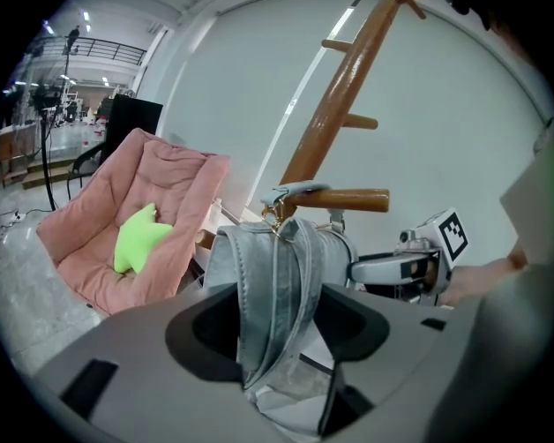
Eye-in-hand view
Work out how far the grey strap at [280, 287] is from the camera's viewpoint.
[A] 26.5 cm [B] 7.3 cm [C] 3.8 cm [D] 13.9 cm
B
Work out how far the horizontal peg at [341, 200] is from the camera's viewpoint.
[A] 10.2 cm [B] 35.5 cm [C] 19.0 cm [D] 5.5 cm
A
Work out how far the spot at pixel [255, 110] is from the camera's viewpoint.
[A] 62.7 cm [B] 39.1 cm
A
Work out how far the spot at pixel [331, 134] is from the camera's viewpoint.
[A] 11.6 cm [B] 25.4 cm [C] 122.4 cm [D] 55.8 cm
A
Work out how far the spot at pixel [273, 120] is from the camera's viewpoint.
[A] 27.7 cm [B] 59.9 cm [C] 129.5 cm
B
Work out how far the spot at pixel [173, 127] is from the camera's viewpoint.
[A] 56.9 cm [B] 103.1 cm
B
